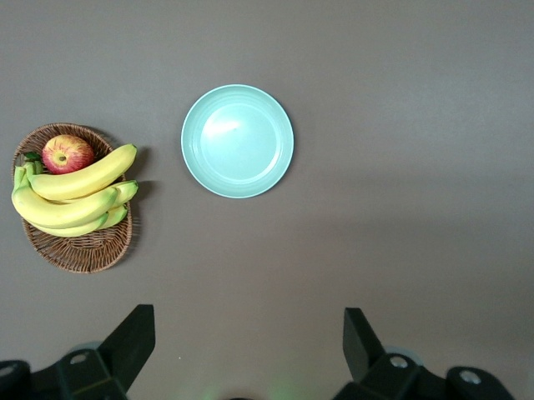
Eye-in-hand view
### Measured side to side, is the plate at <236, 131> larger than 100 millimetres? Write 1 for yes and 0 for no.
1

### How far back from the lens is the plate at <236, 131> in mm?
584

